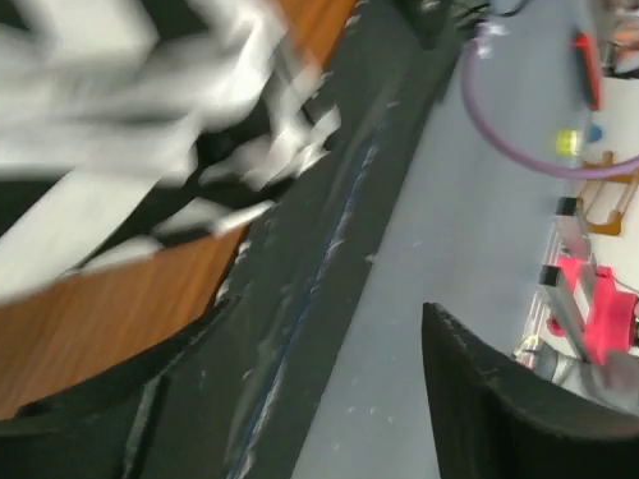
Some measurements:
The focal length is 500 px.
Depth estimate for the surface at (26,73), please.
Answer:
4.0 inches
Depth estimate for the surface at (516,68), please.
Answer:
20.2 inches
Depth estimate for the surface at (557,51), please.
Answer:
24.4 inches
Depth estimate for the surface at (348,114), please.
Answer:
12.2 inches
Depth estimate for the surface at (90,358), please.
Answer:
8.2 inches
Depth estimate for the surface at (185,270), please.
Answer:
9.3 inches
